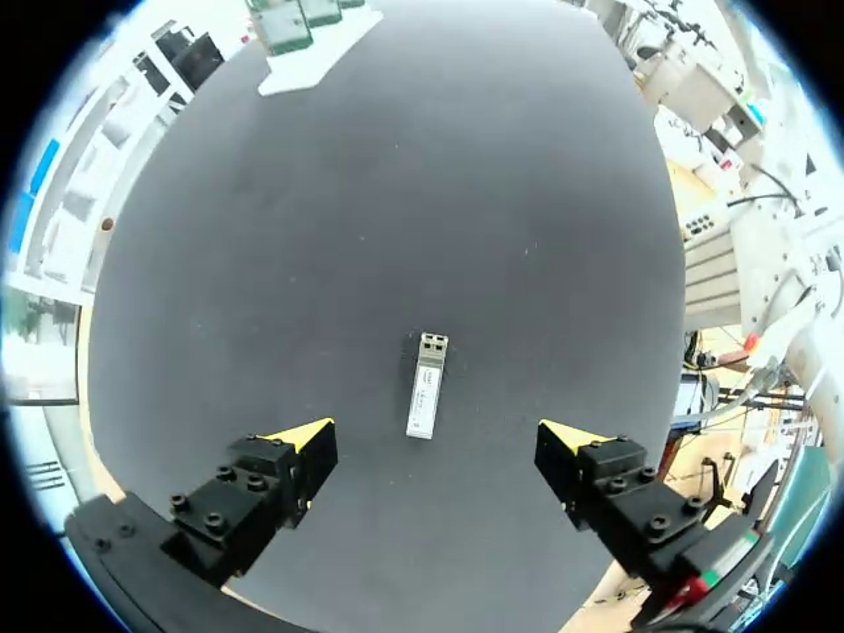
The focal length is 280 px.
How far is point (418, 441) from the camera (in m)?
0.145
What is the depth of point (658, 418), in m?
0.147
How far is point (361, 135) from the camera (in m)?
0.172
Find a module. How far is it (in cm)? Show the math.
Position in the image: (425, 383)
Endpoints: (418, 437), (435, 334)
Size in pixels = sqrt((435 - 418)^2 + (437 - 334)^2) = 104 px
Physical size: about 5.6 cm
Depth = focal length * physical size / size in pixels = 280 * 5.6 / 104 = 15.1 cm
